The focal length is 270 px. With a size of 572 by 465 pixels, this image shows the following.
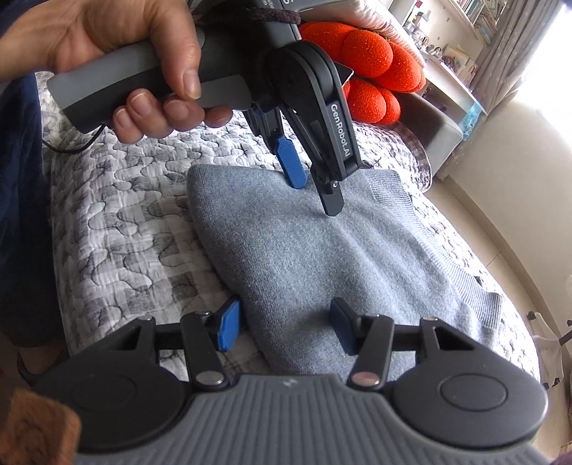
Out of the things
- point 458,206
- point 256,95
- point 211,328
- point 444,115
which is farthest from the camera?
point 458,206

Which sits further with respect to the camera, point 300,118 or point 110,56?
point 300,118

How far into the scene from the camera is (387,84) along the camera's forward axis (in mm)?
557

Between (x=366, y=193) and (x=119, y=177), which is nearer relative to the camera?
(x=119, y=177)

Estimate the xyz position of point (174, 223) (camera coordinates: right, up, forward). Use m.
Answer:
(-0.085, 0.011, 0.189)

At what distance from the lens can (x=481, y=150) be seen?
162.4cm

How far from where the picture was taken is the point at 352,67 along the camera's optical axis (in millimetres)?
522

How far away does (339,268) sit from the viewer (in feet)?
0.602

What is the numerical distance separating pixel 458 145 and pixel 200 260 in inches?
85.16

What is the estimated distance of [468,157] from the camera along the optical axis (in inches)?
68.14

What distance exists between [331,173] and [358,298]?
83 millimetres

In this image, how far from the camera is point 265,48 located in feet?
0.373

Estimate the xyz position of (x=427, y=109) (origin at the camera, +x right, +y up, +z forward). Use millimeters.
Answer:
(404, 370, 624)

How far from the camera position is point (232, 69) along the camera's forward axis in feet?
0.428

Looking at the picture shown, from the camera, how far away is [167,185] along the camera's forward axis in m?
0.209

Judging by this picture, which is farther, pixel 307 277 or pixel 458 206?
pixel 458 206

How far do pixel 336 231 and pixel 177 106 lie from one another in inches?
5.82

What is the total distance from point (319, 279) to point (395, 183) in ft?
0.676

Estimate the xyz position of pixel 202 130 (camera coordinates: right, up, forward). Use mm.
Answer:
(-101, 128, 287)

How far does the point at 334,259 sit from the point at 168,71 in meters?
0.159

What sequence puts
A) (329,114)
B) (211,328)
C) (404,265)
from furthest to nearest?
(404,265), (329,114), (211,328)

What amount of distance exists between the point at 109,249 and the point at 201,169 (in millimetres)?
92

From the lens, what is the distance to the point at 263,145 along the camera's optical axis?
0.995 ft
